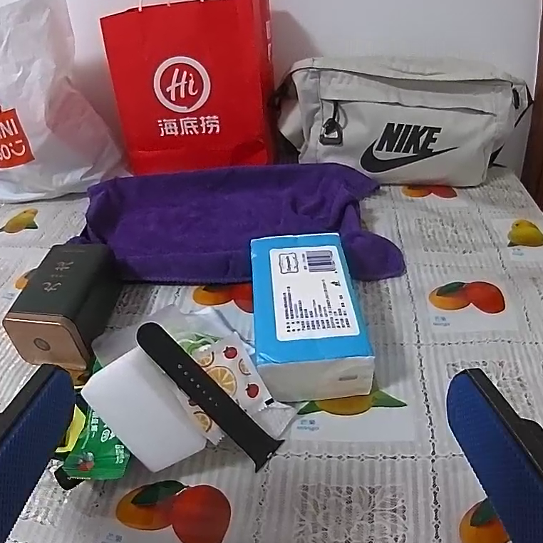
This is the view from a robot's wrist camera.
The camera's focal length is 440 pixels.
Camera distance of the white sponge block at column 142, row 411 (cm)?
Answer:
26.9
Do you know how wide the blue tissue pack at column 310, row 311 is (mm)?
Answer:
88
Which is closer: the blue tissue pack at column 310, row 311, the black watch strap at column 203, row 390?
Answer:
black watch strap
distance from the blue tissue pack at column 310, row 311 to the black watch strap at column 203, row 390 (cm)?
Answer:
10.9
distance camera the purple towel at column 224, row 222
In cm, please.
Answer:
56.7
